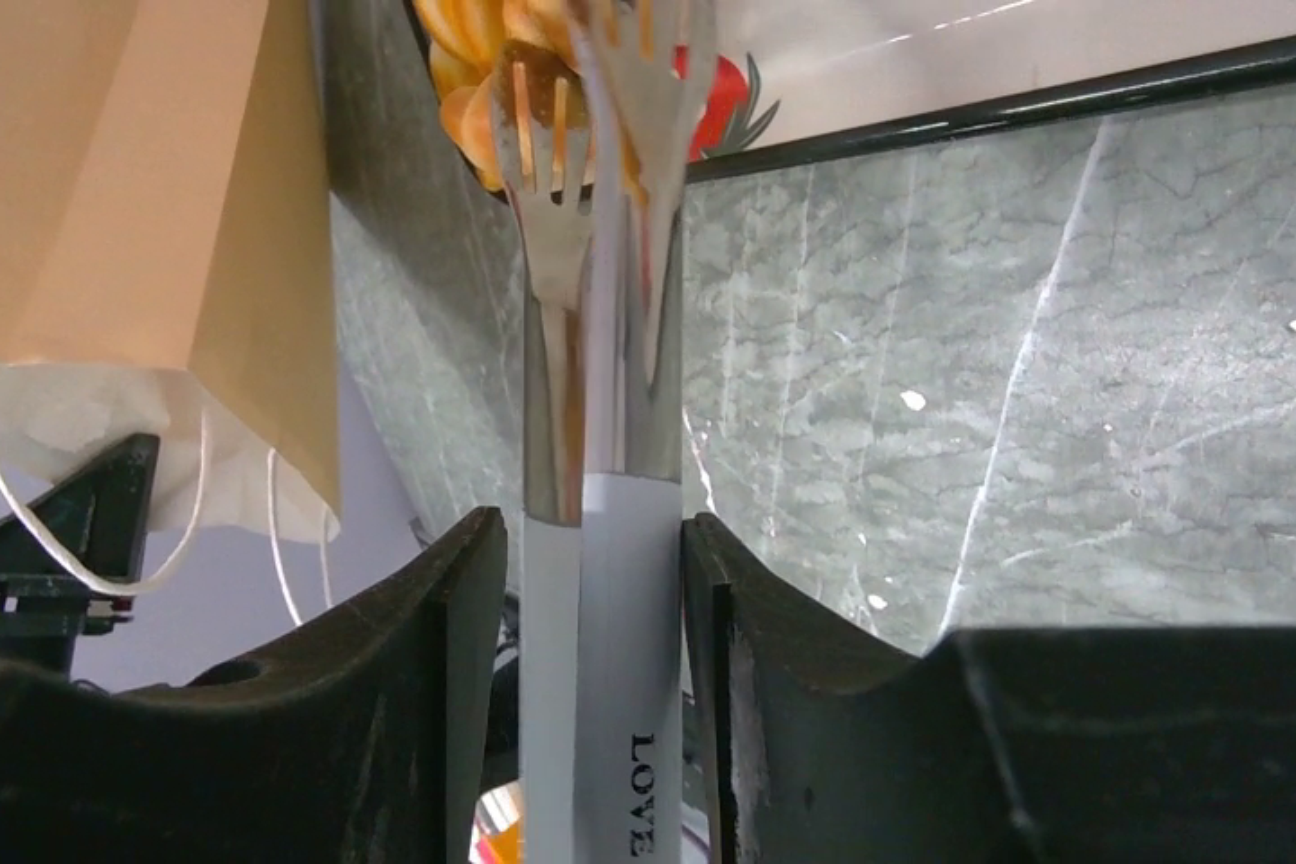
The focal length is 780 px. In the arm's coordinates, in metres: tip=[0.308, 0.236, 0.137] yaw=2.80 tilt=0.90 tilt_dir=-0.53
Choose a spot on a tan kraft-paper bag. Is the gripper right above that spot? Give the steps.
Tan kraft-paper bag: pixel (87, 215)
Where the gripper would land: (594, 526)
Offset right in the picture: about -0.252 m
Offset up in the picture: about -0.016 m (measured in the arm's xy plane; from this camera angle, the point appears above the landing spot)
Picture right, in the arm's axes = (cos(yaw), sin(yaw)) = (cos(2.80), sin(2.80)) = (-0.942, 0.335)
Picture up, in the arm's axes = (-sin(yaw), cos(yaw)) = (-0.335, -0.942)
Move = offset right * picture right + offset up * picture up = -0.252 * (-0.942, 0.335) + (-0.016) * (-0.335, -0.942) = (0.243, -0.069) m
New position = tip + move = (0.308, 0.236) + (0.243, -0.069) = (0.551, 0.167) m
Distance to move = sqrt(0.243^2 + (-0.069)^2) = 0.253 m
Lined up (within 0.02 m)? 0.253 >= 0.02, so no
